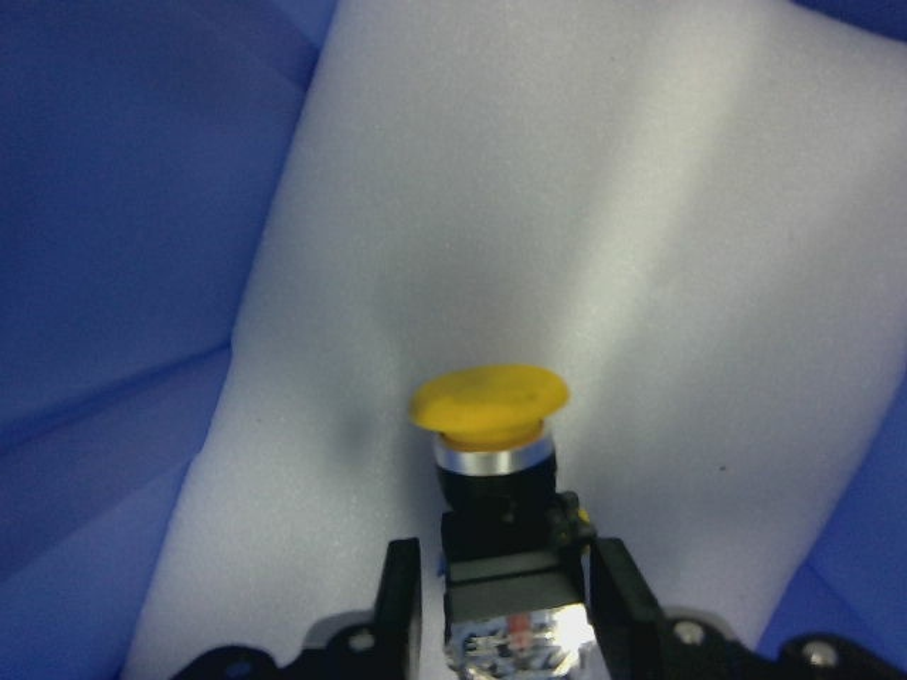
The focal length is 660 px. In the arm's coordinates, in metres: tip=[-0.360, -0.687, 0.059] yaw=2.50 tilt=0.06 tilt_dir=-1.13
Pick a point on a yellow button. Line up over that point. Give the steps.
Yellow button: at (489, 404)
Going straight down, the gripper lands at: (504, 577)
Gap right in the image ~ -0.003 m
Gap up in the image ~ 0.042 m
Image right, in the arm's axes = (cos(yaw), sin(yaw)) = (cos(2.50), sin(2.50)) = (-0.801, 0.598)
Image up, in the arm's axes = (-sin(yaw), cos(yaw)) = (-0.598, -0.801)
Move = gap right * image right + gap up * image up = -0.003 * (-0.801, 0.598) + 0.042 * (-0.598, -0.801) = (-0.023, -0.035) m
New position = tip + move = (-0.360, -0.687) + (-0.023, -0.035) = (-0.383, -0.722) m
Distance to move = sqrt((-0.023)**2 + (-0.035)**2) = 0.042 m
Lined up before moving (within 0.02 m)? 0.042 >= 0.02, so no
